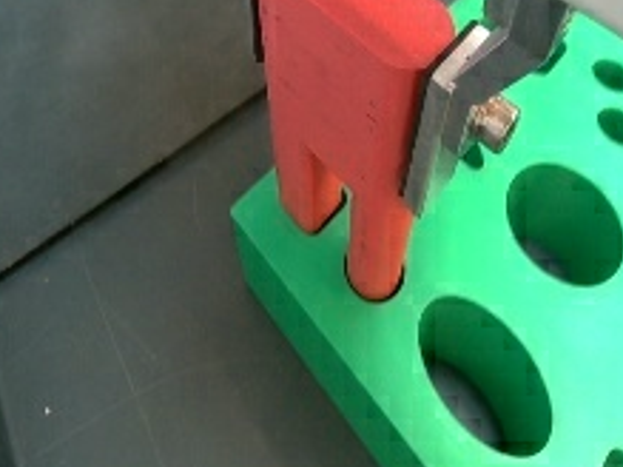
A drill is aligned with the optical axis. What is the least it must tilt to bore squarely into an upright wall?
Approximately 57°.
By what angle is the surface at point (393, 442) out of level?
Approximately 89°.
